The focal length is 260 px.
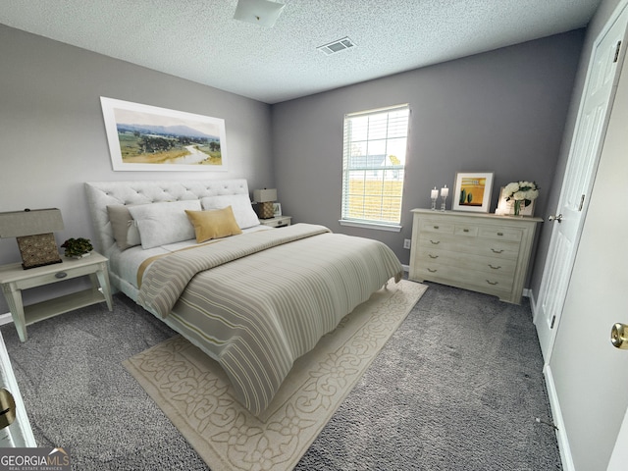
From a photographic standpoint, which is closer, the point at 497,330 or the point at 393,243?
the point at 497,330

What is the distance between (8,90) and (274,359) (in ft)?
10.1

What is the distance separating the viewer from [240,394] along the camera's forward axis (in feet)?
4.45

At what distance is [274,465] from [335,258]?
134 centimetres

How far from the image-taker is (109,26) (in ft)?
6.90

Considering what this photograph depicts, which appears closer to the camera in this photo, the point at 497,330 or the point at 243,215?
the point at 497,330

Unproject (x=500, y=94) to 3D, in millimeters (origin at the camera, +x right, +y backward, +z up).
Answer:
(1881, -2580, 1417)

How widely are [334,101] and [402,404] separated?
11.9 feet

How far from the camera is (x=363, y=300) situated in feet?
7.49

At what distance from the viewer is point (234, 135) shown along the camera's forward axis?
3.82 metres

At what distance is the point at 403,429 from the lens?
133 cm

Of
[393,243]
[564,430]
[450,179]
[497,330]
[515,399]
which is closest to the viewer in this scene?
[564,430]

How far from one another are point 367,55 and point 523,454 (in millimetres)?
3248

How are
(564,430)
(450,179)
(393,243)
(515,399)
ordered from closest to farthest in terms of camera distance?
(564,430)
(515,399)
(450,179)
(393,243)

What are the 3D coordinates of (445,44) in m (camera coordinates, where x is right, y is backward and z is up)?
(1.25, -2.44, 1.81)

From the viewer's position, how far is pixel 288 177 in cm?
439

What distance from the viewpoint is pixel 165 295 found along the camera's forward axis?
5.82ft

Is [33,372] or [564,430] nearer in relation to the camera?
[564,430]

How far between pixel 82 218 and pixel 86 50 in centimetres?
162

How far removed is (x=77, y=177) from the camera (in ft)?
8.36

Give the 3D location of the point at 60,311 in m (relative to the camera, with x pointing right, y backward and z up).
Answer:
(-2.20, -2.22, -0.66)

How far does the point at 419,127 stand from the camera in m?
3.09

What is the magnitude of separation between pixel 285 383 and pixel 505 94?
3.28 m
